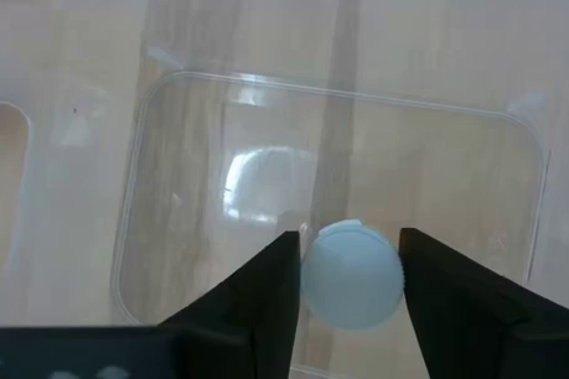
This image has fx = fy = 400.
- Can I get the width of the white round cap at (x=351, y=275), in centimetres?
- About 2.7 centimetres
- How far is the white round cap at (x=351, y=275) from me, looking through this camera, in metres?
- About 0.102 metres
